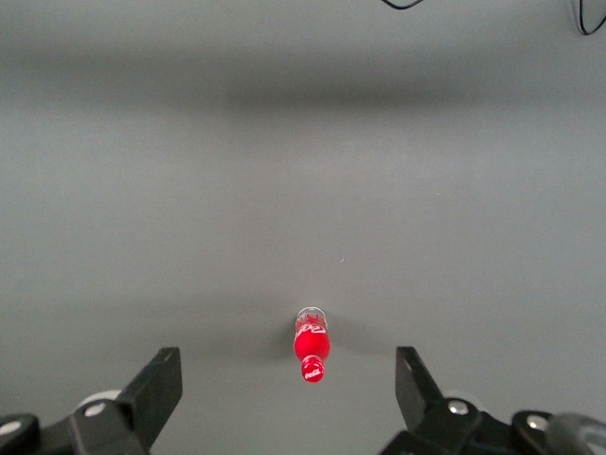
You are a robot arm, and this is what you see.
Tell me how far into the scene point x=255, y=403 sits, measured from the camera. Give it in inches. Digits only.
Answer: 25.8
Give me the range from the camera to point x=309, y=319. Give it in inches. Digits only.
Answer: 23.4
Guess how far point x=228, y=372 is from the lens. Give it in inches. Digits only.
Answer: 25.5
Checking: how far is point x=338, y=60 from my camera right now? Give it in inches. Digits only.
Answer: 23.6
